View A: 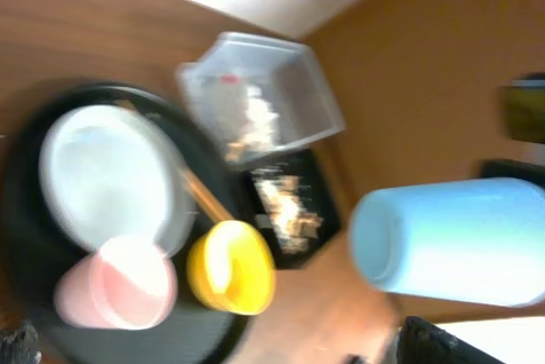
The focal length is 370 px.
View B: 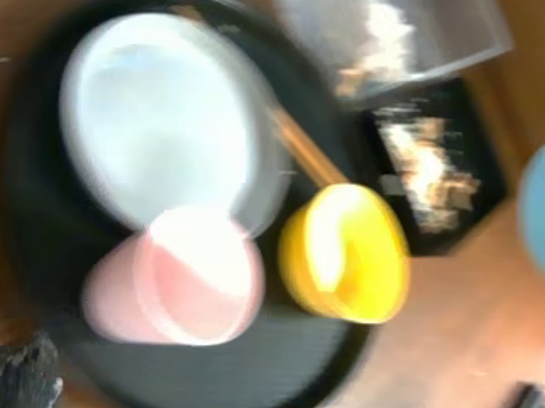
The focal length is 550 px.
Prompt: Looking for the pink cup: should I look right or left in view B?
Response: left

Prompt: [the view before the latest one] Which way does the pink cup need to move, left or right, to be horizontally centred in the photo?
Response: right

